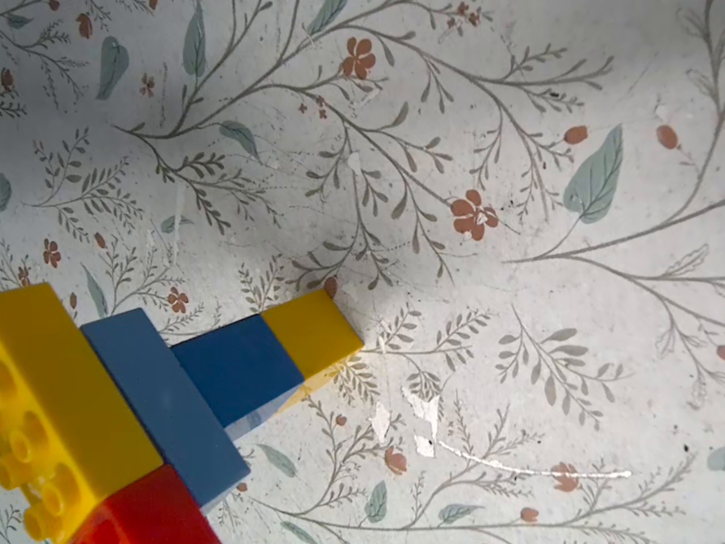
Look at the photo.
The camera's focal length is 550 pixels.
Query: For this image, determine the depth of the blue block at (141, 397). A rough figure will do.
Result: ~19 centimeters
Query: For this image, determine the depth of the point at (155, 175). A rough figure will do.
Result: ~31 centimeters
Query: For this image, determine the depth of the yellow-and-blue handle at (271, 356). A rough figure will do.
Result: ~23 centimeters
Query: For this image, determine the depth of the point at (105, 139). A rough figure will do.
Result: ~33 centimeters
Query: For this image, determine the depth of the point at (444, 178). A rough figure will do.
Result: ~22 centimeters
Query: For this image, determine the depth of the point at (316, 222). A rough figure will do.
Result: ~26 centimeters
